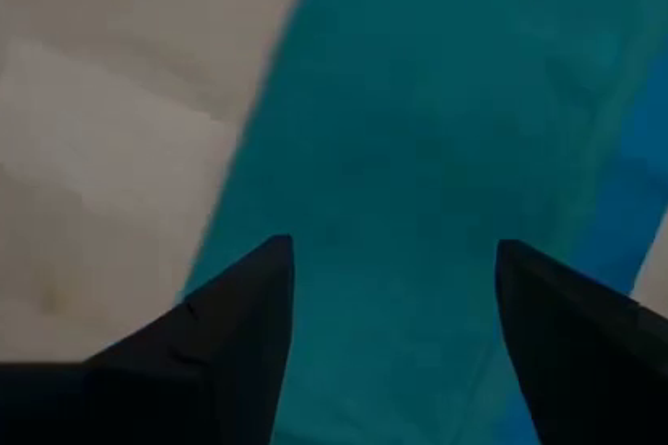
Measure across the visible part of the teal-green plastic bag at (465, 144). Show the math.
Actual span ≈ 13.0 cm
Edges: (276, 53), (594, 206)
Span in pixels = √((594 − 276)² + (206 − 53)²) = 353 px
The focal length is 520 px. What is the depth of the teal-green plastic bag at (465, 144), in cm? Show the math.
Distance from the camera = focal length × actual span / span in pixels = 520 × 13.0 / 353 = 19.2 cm
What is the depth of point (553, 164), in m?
0.19
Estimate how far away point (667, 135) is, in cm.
18.5
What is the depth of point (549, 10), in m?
0.18
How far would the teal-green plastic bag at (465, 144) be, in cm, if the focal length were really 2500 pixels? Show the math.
Distance from the camera = focal length × actual span / span in pixels = 2500 × 13.0 / 353 = 92.1 cm
